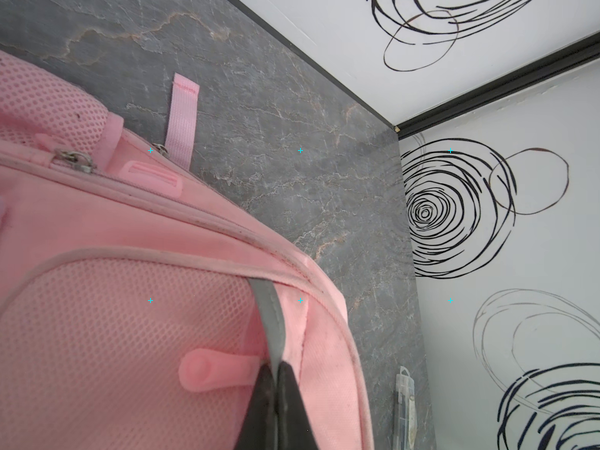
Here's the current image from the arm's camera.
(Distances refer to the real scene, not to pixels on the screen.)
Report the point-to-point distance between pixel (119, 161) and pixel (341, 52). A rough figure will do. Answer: roughly 44 cm
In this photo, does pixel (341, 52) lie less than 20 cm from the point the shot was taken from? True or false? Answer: false
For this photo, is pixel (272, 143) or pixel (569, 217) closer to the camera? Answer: pixel (272, 143)
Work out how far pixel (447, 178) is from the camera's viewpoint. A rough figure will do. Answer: roughly 65 cm
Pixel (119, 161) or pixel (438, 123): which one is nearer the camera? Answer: pixel (119, 161)
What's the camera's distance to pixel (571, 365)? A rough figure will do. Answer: roughly 49 cm
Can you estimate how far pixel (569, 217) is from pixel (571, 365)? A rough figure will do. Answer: roughly 24 cm
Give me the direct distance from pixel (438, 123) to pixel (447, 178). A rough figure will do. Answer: roughly 13 cm
